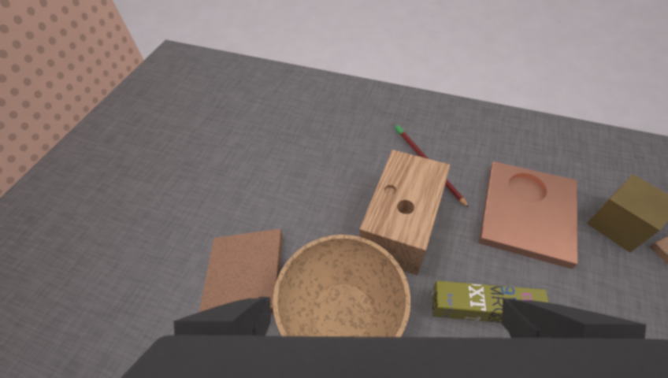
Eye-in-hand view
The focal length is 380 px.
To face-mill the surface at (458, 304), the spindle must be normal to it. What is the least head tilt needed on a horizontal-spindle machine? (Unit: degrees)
88
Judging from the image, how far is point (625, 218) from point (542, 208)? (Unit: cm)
6.8
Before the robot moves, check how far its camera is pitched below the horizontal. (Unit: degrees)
54
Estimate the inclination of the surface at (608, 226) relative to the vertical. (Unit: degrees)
0
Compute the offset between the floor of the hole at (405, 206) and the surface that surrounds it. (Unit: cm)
2.1
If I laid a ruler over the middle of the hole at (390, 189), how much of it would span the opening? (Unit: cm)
1.2
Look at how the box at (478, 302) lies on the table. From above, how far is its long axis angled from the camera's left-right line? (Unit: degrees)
6
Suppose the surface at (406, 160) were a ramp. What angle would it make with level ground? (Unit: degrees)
0
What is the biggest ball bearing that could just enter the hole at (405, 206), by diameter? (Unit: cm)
1.6
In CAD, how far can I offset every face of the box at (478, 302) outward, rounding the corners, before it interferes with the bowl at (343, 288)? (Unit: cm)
2.9
